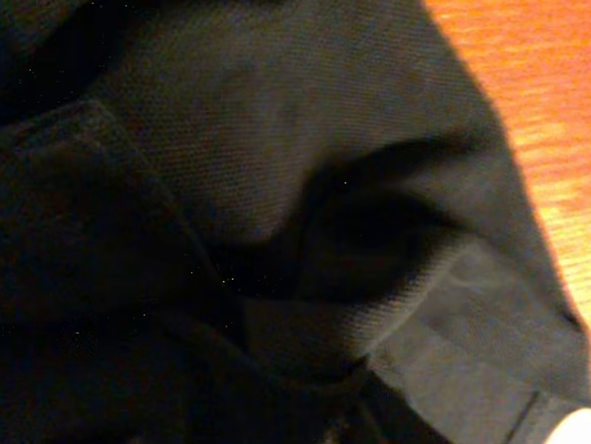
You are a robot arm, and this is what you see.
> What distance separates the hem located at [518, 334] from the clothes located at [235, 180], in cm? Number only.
11.2
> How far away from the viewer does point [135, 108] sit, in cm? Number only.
8.9
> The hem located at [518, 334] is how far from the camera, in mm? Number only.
147
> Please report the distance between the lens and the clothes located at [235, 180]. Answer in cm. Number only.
10.1
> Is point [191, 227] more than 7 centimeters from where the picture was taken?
yes
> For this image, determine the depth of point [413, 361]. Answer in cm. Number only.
13.9
